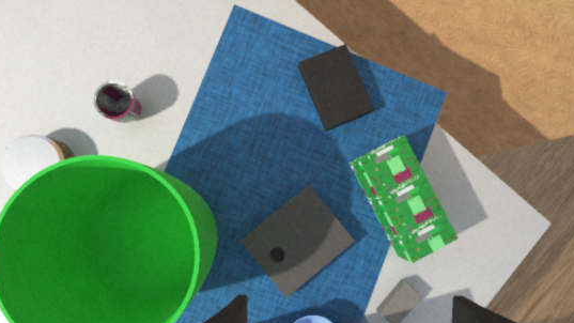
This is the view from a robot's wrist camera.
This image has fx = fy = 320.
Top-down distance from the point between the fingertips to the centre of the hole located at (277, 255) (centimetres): 4.6 centimetres
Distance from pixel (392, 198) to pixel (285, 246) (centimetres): 16.4 centimetres
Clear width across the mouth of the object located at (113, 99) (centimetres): 4.6 centimetres
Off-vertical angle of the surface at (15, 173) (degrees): 90°
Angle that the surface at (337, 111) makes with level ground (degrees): 0°
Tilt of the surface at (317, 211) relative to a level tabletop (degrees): 0°
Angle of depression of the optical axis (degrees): 83°
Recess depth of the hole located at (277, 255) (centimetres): 1.7 centimetres
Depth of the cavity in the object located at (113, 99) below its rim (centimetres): 4.1 centimetres
